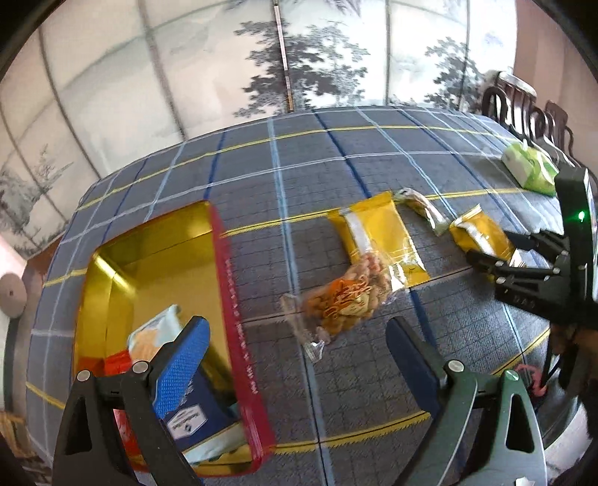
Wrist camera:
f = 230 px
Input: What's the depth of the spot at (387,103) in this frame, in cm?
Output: 90.6 cm
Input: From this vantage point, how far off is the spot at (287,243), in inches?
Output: 9.2 in
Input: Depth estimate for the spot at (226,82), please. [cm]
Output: 68.7 cm
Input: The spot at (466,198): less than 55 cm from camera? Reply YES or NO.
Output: YES
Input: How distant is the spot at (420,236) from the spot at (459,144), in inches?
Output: 12.0 in
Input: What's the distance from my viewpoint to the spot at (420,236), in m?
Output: 0.220 m
